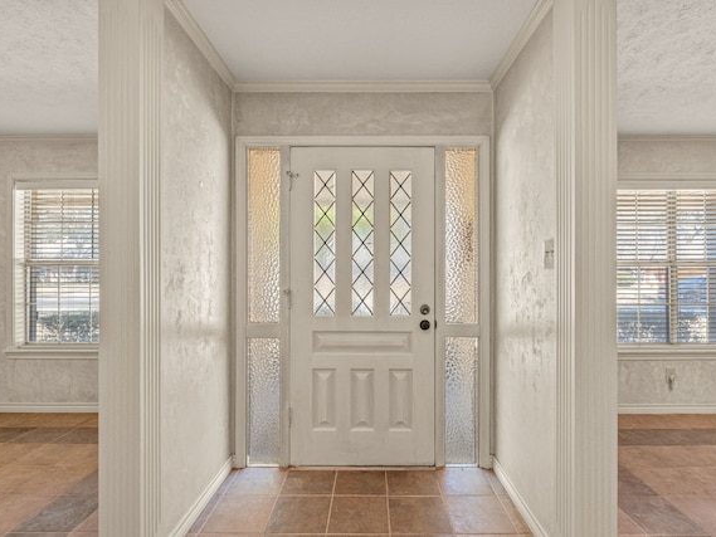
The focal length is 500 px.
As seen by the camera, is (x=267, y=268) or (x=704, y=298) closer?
(x=267, y=268)

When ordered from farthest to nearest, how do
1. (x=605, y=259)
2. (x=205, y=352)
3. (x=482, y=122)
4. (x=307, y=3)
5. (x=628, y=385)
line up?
(x=628, y=385) → (x=482, y=122) → (x=205, y=352) → (x=307, y=3) → (x=605, y=259)

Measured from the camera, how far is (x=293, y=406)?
334cm

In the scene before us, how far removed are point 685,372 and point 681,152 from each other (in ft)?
6.62

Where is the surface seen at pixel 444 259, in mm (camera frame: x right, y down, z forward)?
(585, -59, 3347)

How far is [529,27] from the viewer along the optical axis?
251 cm

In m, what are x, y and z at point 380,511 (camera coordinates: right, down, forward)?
(0.12, 1.32, 2.71)

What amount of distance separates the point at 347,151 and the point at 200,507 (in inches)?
90.8

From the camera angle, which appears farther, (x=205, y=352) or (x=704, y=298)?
(x=704, y=298)

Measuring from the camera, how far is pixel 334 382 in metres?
3.36

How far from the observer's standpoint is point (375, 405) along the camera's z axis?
3.33 meters

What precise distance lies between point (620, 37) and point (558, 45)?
893mm

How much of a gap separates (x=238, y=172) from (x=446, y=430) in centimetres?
222

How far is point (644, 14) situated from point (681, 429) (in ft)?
10.9

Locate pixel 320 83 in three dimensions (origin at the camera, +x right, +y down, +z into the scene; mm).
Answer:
(-249, -1224, 3309)

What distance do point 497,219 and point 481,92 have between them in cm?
87

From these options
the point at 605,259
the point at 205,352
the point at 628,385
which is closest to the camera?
the point at 605,259

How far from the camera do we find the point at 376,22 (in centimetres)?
252

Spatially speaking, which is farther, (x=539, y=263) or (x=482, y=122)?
(x=482, y=122)

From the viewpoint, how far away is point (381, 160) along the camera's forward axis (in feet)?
11.0

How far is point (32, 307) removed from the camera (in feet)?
15.7

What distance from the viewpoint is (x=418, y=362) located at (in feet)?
11.0

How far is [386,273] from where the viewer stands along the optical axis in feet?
10.9
